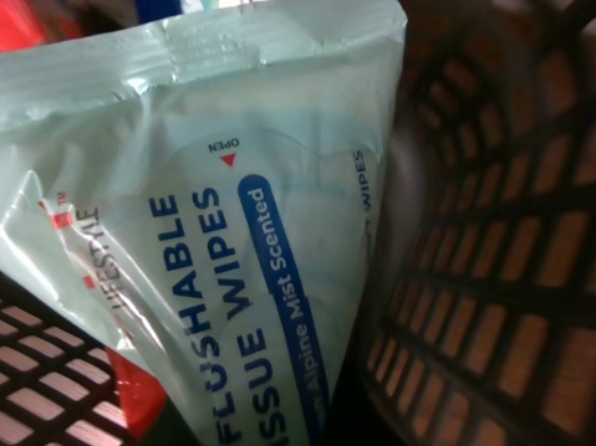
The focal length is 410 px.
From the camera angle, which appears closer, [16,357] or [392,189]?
[16,357]

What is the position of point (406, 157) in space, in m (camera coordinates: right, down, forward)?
(0.074, -0.045, 0.281)

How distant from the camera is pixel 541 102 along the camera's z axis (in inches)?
7.12

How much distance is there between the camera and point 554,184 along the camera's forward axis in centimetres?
16.9

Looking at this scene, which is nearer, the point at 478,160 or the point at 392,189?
the point at 478,160

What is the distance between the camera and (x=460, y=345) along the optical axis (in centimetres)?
18.5

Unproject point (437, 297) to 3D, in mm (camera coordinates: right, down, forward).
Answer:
(74, 40, 219)

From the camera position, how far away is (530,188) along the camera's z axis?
0.181 m

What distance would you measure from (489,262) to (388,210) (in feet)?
0.334

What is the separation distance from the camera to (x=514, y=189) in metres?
0.191

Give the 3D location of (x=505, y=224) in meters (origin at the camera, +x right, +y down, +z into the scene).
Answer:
(0.094, 0.001, 0.188)

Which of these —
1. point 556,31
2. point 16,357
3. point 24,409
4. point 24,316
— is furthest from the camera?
point 24,316

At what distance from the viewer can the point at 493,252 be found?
0.189 m

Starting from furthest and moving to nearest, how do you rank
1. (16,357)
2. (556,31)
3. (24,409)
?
(16,357)
(24,409)
(556,31)

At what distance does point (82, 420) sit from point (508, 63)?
270mm

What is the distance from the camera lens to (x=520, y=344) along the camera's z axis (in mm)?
155

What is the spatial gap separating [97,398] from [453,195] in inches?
9.22

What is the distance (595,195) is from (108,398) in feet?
0.822

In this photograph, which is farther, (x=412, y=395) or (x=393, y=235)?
(x=393, y=235)

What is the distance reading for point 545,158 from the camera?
178mm

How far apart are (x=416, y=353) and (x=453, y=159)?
0.382 ft

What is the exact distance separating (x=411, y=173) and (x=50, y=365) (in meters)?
0.259

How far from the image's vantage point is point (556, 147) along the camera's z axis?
0.569 feet
